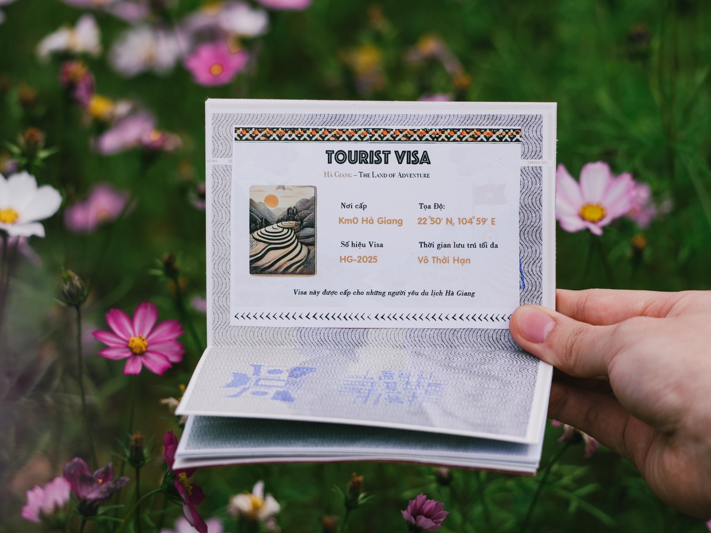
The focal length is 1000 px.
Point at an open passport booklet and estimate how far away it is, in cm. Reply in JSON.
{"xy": [372, 283], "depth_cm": 40.4}
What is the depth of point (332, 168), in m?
0.40
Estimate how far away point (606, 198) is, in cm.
44.8
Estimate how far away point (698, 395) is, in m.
0.35
